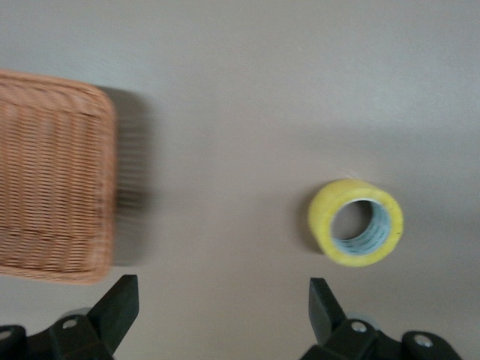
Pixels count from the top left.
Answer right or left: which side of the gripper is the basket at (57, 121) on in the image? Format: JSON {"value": "left"}
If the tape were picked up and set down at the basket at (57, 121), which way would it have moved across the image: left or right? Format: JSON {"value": "left"}
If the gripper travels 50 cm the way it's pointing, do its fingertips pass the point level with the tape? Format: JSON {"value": true}
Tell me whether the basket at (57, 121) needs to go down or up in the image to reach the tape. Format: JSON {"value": "down"}
